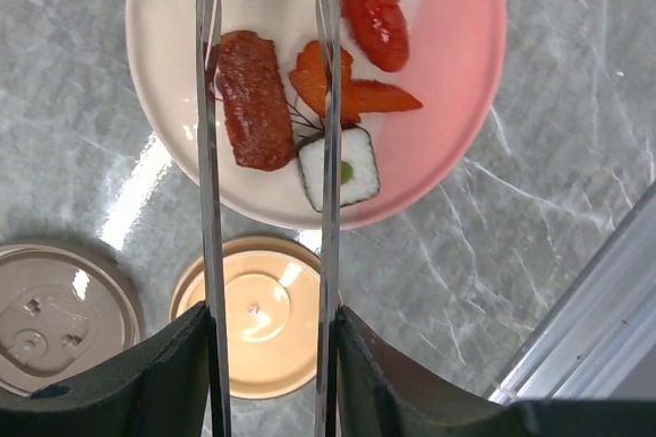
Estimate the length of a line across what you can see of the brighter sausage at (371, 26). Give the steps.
Physical span ≈ 2.7 cm
Edge pixels: (352, 33), (403, 16)
Span in the image = √((403 - 352)² + (33 - 16)²) = 54 px
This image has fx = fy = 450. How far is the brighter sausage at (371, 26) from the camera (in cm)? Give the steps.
Distance = focal length · physical span / span in the image = 450 · 2.7 / 54 = 22.5 cm
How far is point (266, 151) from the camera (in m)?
0.246
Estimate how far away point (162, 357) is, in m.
0.095
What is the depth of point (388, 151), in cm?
26.9
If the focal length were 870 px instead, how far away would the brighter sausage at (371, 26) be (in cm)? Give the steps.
Distance = focal length · physical span / span in the image = 870 · 2.7 / 54 = 43.5 cm
